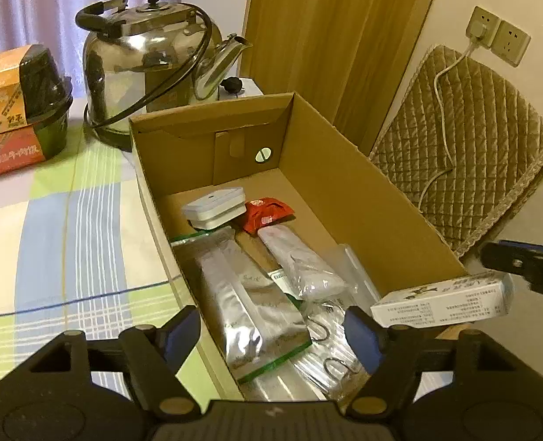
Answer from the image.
Find the distance between the silver foil pouch at (249,298) and the camera. Round it.
0.26 meters
Work out how far the red packet at (267,214) is from the camera's viewpoint. Round it.
0.40 meters
Checking: how far is the cardboard box at (360,180) from my camera right now? Round it.
0.34 meters
How far off is the instant-noodle bowl at (11,100) from whoever took this picture? Round it.
0.31 meters
Say whether the white case at (216,209) is located less than 0.6 meters from the camera that shot this.
Yes
Is it more than 0.2 meters from the camera to the steel kettle at (147,61)?
Yes
Give me the depth of the tablecloth at (38,237). Round it.
0.34 meters
For the log: distance between the spot at (488,103) and the cardboard box at (360,180)? Round it.
0.49 meters
